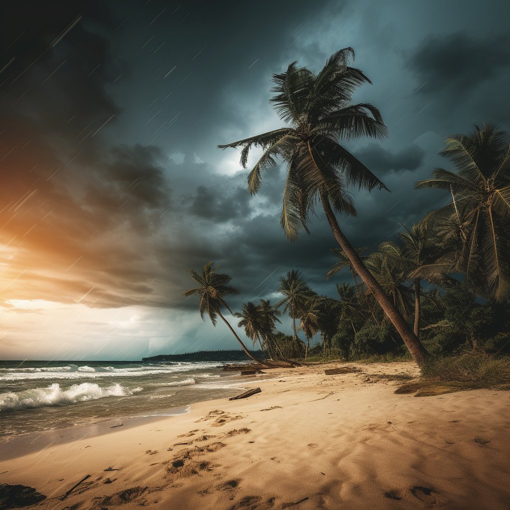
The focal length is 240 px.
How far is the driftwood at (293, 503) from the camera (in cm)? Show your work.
Edge pixels: (281, 507), (308, 497)
Physical span: about 22.6 cm
Span in pixels = sqrt((308 - 281)^2 + (507 - 497)^2) = 29 px
Distance from the camera = focal length * physical span / span in pixels = 240 * 22.6 / 29 = 187.0 cm
